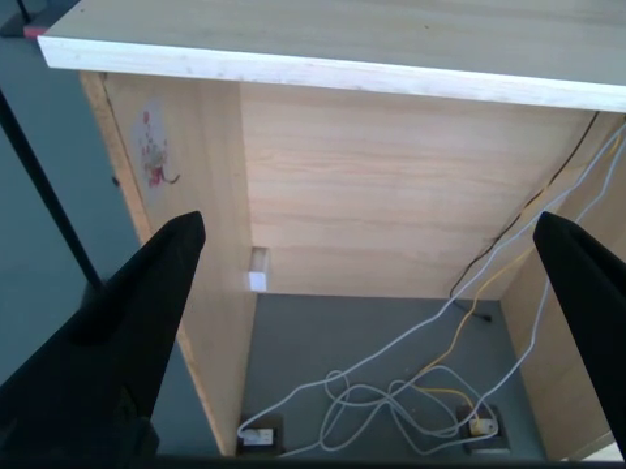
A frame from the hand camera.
(1) The point at (511, 128) is how far from the camera (centimetres)?
Solution: 86.1 centimetres
(2) Is the camera more than 40 centimetres away from the point at (613, 197)? (Y/N)
Solution: Y
(3) i need the depth for the point at (411, 205)
I need it in centimetres.
Solution: 102.3 centimetres
(4) Judging by depth only, is the point at (295, 386) nearer to the viewer than the point at (209, 378)? (Y/N)
Solution: N
(5) I'd like the distance from the camera to the point at (240, 108). I need it in centimetres.
Solution: 83.1 centimetres
(6) please estimate depth for the point at (476, 76)
I need it in centimetres.
Solution: 20.5 centimetres
(7) How distant is the point at (411, 205) from the point at (240, 108) (centimetres)?
Solution: 45.0 centimetres
